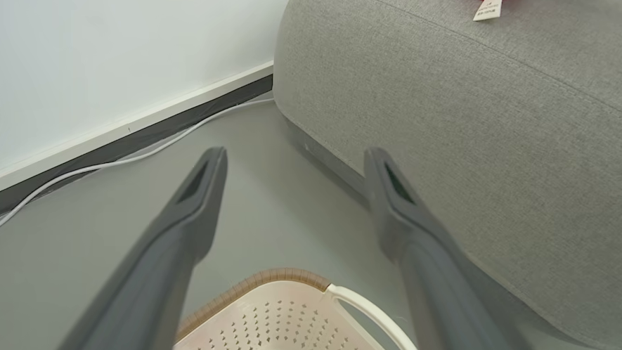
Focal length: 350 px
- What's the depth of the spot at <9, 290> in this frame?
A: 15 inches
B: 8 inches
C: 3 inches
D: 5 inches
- A
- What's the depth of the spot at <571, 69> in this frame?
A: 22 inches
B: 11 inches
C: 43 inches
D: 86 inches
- B
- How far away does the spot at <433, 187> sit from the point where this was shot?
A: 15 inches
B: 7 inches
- A
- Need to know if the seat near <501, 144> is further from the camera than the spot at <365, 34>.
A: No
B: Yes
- A
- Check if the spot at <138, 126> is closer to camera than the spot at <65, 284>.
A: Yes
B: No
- B
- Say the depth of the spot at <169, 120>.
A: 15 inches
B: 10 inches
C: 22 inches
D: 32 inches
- C
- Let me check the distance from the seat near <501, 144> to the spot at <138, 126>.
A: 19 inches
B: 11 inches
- A
